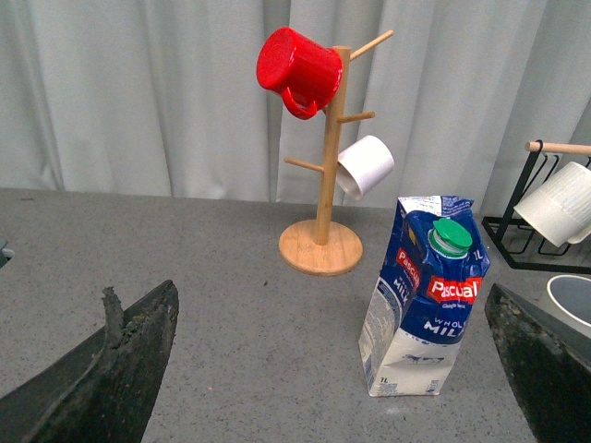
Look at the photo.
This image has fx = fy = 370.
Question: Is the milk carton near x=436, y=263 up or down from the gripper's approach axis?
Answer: Down.

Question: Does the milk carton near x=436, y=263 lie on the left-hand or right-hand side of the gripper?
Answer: Right.

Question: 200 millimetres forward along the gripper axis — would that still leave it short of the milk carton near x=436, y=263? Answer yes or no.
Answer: No.

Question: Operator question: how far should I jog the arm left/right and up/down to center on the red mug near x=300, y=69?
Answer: Left 3 millimetres, up 19 millimetres.

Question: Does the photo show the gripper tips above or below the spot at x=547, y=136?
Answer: Below.

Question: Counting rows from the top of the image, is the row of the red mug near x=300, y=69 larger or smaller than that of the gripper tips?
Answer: Smaller.

